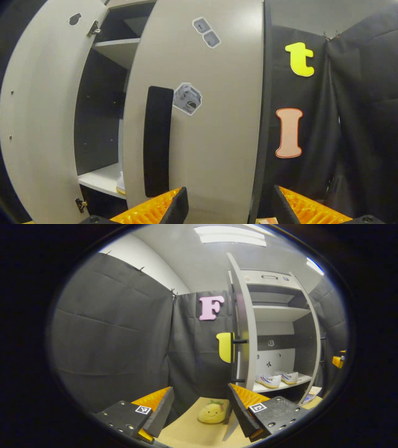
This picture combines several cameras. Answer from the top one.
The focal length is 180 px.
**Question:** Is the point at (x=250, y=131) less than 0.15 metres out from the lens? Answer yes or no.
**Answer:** no

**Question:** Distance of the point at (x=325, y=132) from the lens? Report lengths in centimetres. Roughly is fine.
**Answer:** That's 79 centimetres.

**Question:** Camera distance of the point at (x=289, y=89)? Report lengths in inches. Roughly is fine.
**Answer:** Its depth is about 34 inches.

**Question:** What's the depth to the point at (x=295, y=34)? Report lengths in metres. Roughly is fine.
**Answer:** Looks like 0.93 metres.

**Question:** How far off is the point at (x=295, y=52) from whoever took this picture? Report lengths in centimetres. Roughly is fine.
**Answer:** The depth is 91 centimetres.

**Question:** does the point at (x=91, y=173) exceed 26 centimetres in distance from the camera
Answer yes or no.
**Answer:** yes

